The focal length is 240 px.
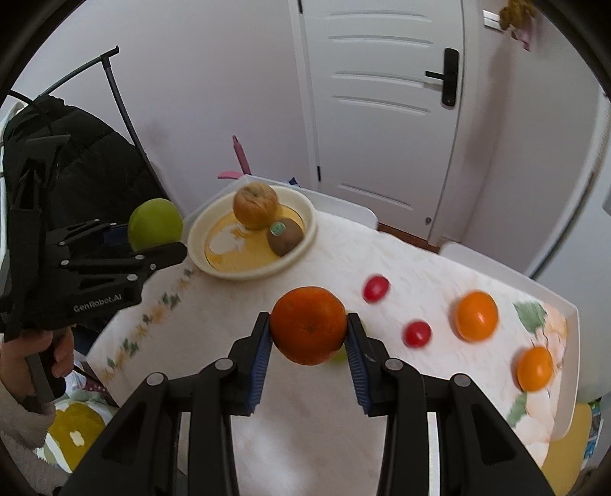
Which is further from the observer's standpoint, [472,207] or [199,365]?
[472,207]

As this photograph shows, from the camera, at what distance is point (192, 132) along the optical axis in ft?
2.265

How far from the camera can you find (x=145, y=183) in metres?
0.517

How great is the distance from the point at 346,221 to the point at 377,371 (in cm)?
30.7

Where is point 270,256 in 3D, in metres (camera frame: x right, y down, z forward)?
(-0.050, -0.004, 0.329)

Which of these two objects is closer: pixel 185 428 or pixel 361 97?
pixel 185 428

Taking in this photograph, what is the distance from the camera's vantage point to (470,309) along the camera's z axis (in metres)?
0.201

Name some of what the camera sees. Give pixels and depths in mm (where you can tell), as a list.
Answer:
- deep orange tangerine (309, 324): 101 mm
- floral cloth (298, 438): 178 mm
- dark jacket (84, 160)
- bowl (308, 238): 305 mm

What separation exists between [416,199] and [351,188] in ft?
1.321

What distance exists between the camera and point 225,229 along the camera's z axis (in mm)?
378

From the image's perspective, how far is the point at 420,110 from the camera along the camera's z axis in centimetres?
80.1

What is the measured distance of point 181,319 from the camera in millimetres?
279

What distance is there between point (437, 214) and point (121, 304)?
1.347m

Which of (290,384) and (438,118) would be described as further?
(438,118)

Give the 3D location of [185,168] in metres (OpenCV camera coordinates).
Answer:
(-0.451, -0.344, 0.742)

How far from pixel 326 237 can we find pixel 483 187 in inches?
38.43

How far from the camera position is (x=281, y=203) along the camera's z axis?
1.305 feet

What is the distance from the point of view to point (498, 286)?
248 mm
